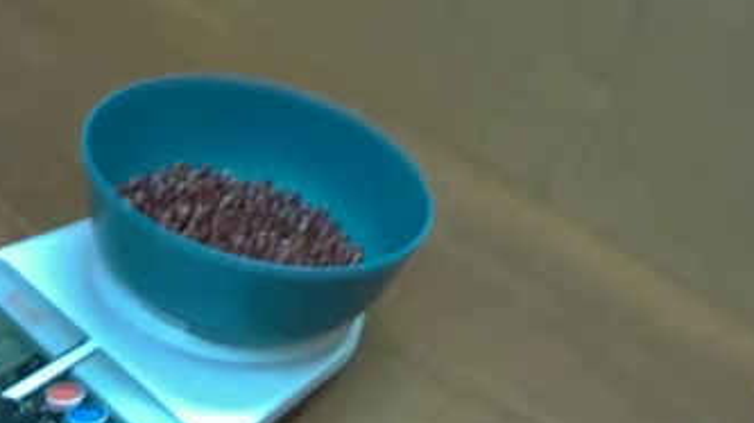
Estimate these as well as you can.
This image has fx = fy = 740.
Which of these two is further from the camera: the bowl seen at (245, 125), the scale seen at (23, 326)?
The bowl sits farther back.
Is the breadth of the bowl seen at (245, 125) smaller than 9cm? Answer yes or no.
No
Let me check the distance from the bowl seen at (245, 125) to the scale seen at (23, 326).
Approximately 15.7cm.
